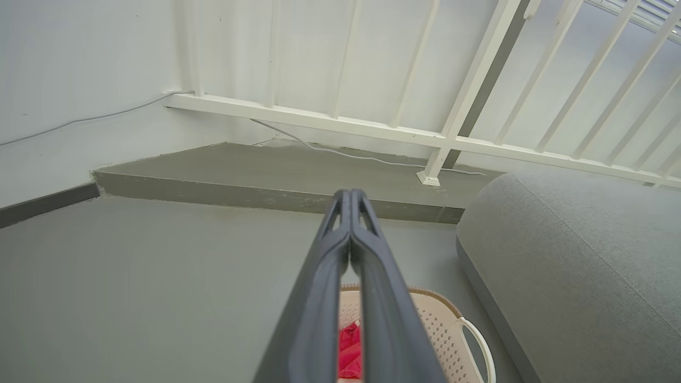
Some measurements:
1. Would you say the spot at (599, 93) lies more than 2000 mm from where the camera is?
no
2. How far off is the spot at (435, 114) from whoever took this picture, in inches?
In this image, the depth of the spot at (435, 114) is roughly 42.0 in.
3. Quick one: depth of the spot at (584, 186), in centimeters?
The range from the camera to the spot at (584, 186) is 52.7 cm.
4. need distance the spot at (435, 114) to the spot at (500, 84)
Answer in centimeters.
The actual distance between the spot at (435, 114) and the spot at (500, 84) is close to 25.2 cm.
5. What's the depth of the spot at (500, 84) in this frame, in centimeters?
The range from the camera to the spot at (500, 84) is 96.4 cm.
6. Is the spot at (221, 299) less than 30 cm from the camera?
no
